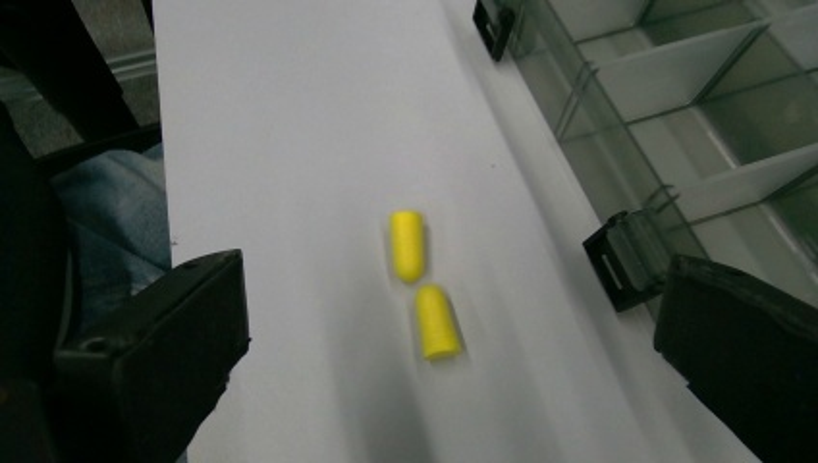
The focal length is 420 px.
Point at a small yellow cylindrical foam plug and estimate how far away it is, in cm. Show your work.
Position in the image: (440, 346)
Edges: (423, 286), (444, 356)
Size in the image = √((444 − 423)² + (356 − 286)²) = 73 px
Real size ≈ 2.4 cm
Depth = focal length × real size ÷ size in the image = 420 × 2.4 ÷ 73 = 13.8 cm
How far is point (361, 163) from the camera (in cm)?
17.4
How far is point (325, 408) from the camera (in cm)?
13.8
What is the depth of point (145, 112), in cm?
104.3
